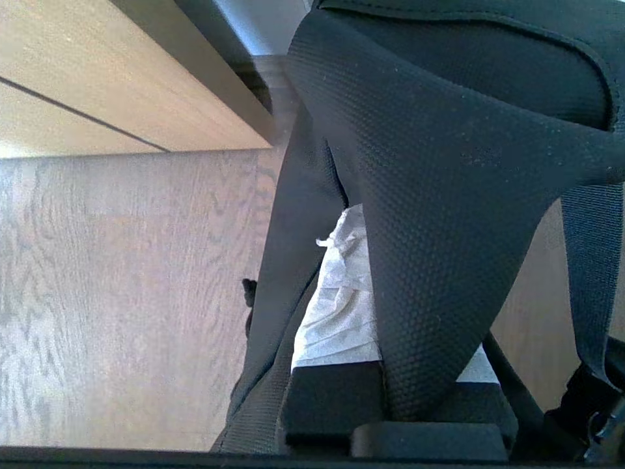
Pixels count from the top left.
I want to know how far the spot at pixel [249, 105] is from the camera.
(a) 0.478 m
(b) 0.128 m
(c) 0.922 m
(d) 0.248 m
a

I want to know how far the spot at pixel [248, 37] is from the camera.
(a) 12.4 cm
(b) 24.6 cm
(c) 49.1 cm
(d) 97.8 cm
c

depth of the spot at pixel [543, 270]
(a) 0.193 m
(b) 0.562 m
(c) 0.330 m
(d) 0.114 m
b

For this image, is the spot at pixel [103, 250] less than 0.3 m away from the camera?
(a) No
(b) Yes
a

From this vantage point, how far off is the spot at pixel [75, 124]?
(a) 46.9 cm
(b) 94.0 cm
a

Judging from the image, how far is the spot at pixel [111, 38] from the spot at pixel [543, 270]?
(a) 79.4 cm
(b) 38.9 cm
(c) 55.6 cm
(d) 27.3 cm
c

